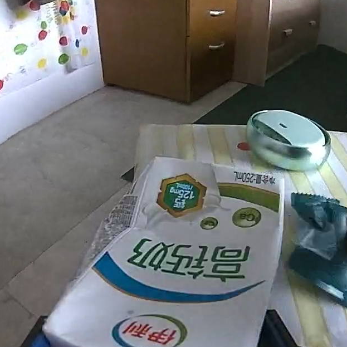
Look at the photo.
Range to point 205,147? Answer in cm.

27.5

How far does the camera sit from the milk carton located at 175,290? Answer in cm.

10.4

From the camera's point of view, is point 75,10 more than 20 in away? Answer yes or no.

yes

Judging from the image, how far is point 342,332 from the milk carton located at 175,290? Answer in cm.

9.6

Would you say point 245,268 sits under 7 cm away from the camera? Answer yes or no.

no

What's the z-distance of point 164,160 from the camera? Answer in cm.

16.8

